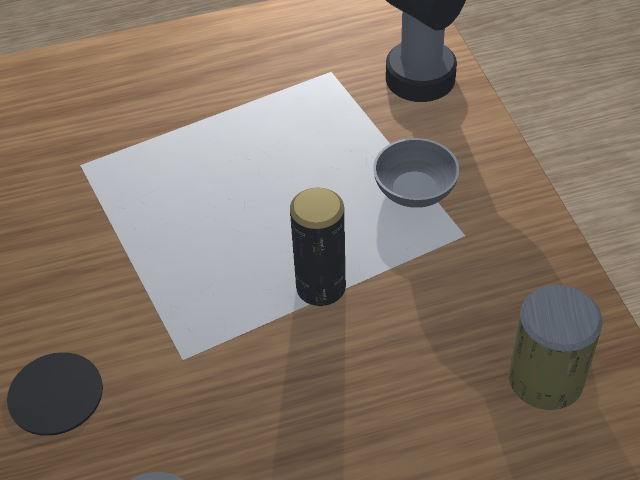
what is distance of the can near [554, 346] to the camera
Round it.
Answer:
Estimated at 93 cm.
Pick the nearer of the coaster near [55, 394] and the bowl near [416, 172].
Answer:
the coaster
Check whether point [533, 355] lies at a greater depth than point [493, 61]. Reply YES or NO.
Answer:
NO
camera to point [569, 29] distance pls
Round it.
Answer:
About 282 cm from the camera.
